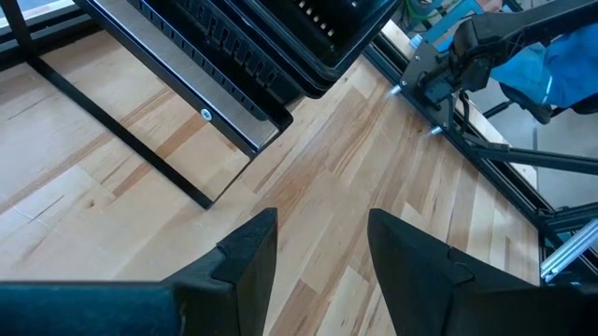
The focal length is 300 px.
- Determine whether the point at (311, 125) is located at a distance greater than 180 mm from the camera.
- yes
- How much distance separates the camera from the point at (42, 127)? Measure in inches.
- 9.9 in
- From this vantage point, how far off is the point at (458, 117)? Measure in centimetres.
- 58.0 cm
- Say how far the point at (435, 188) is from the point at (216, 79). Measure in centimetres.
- 43.2 cm
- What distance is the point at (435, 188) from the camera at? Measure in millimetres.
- 494 mm
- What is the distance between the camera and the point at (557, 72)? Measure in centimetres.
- 42.2 cm
